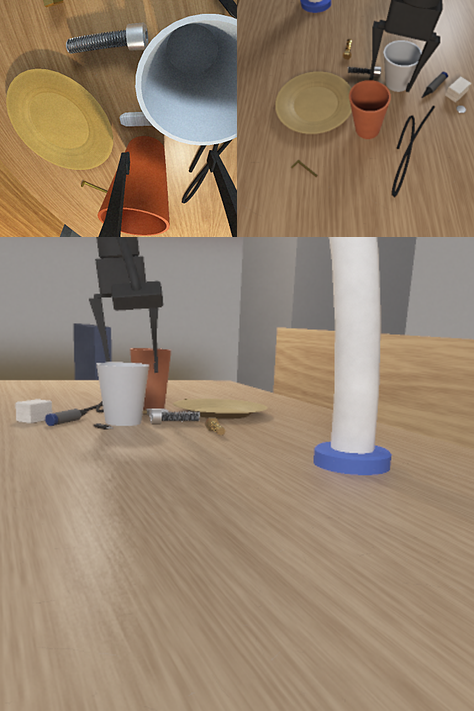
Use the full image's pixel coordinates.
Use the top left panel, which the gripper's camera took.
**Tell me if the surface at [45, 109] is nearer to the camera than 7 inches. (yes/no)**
no

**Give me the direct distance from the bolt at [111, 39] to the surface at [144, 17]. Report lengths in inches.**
~1.4 inches

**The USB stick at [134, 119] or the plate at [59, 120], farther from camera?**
The plate is the more distant one.

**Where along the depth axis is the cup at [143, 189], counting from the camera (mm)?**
About 159 millimeters from the camera.

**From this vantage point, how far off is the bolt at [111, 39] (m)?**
Somewhere near 0.153 meters.

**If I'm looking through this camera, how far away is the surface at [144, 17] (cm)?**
About 15.1 centimeters.

